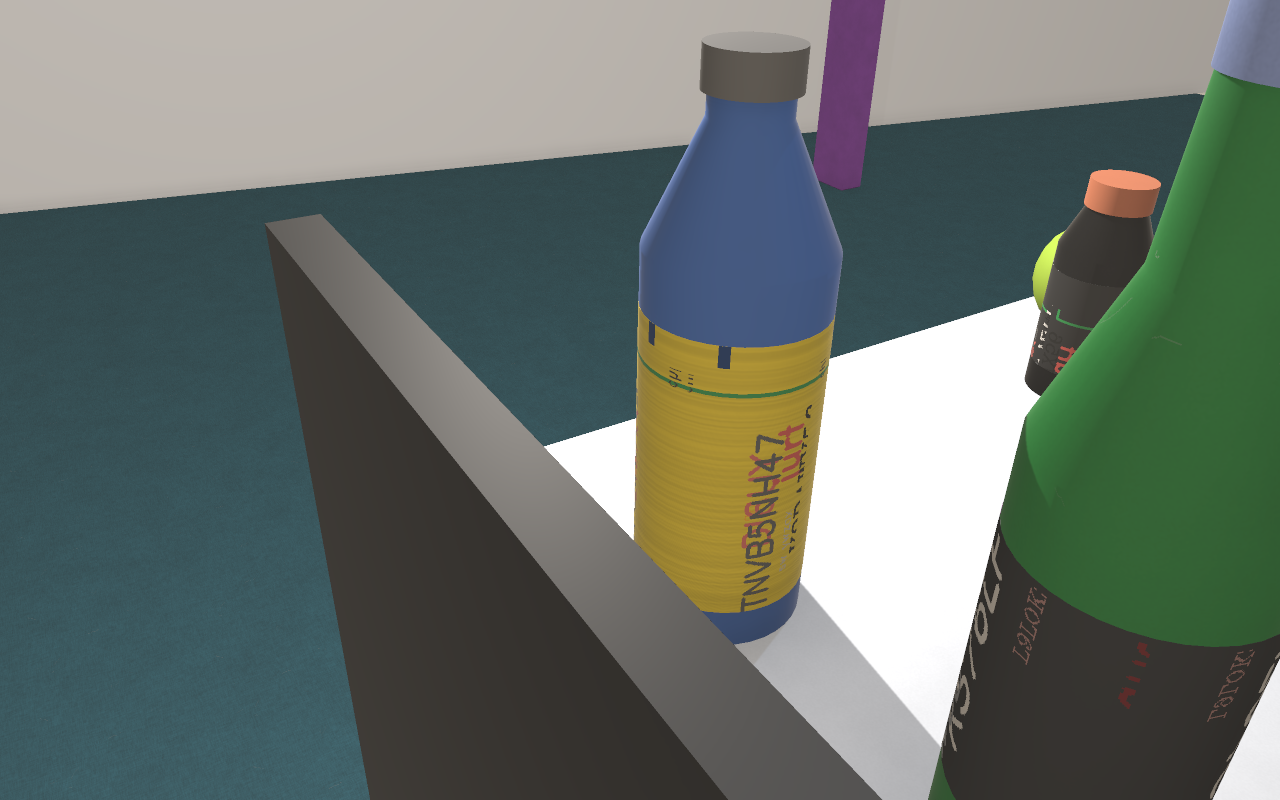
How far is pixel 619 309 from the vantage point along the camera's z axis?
2.666 metres

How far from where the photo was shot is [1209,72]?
195.36 inches

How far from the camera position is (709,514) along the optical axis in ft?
1.040

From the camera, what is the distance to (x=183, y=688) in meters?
1.487

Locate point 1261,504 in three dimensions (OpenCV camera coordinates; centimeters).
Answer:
(11.0, 1.8, 17.4)

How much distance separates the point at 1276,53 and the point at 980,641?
0.134m

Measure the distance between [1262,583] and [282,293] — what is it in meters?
0.309

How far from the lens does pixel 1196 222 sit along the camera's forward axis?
17.0cm

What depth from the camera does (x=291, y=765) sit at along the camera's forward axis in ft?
4.497

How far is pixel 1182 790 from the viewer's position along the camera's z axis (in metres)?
0.209

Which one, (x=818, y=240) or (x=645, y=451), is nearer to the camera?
(x=818, y=240)

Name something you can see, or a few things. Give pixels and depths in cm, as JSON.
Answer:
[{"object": "bottle", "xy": [1092, 267], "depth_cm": 45.8}]

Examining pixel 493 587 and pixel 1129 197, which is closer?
pixel 493 587

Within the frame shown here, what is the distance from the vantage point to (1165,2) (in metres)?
4.640

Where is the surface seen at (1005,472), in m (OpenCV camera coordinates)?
(0.163, 0.032, 0.441)

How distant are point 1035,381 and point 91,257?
3.043 metres

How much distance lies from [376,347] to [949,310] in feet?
8.552

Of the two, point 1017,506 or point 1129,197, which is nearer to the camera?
point 1017,506
